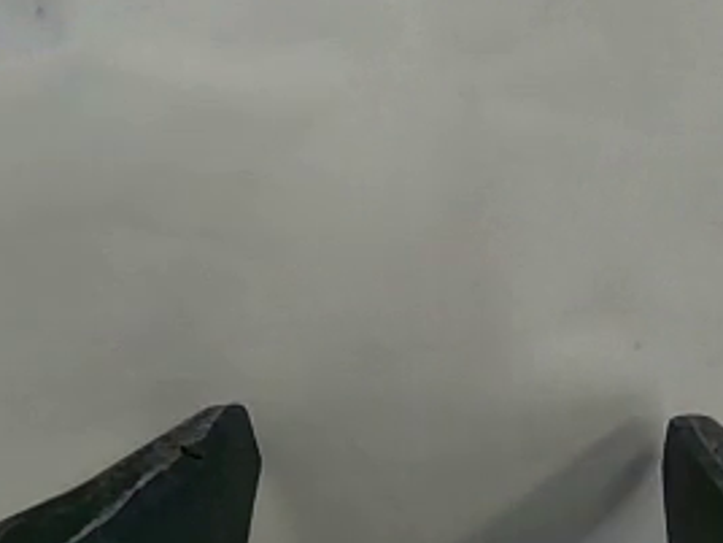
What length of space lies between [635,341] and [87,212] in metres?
0.091

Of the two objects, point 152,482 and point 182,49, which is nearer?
point 152,482

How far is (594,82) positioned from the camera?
18.0cm

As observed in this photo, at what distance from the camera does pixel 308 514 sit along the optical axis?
176 millimetres

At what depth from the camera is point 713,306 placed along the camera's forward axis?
7.23 inches

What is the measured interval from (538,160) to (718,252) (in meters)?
0.038

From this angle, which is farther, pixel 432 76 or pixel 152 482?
pixel 432 76

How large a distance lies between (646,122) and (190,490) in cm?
10.2

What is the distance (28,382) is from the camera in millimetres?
172

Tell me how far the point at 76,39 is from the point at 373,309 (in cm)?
6.0

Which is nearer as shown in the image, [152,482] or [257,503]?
[152,482]

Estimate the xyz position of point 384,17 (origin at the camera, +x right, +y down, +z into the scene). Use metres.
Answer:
(0.004, -0.041, 0.173)

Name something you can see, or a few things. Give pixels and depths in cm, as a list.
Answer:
- jacket (459, 147): 17.3 cm

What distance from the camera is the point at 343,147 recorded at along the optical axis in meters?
0.170

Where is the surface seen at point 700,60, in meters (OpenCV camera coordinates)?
(0.060, -0.037, 0.184)

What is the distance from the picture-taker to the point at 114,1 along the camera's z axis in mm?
167

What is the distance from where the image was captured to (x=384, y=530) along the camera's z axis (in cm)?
17.8

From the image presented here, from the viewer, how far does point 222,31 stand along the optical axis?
0.553 ft
